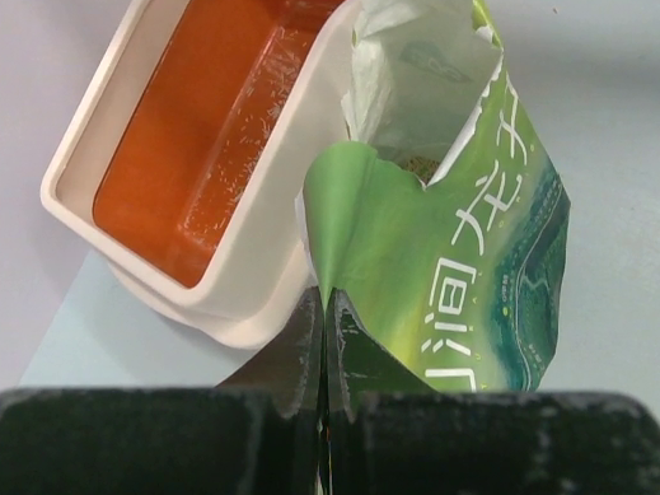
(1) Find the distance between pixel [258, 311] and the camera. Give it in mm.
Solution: 375mm
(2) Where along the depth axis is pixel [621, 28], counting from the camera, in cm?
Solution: 39.5cm
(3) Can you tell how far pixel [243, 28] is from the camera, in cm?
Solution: 54.6cm
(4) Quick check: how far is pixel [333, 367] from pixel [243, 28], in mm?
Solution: 537mm
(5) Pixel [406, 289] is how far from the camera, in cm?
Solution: 18.5cm
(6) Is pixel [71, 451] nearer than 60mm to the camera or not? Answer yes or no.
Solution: yes
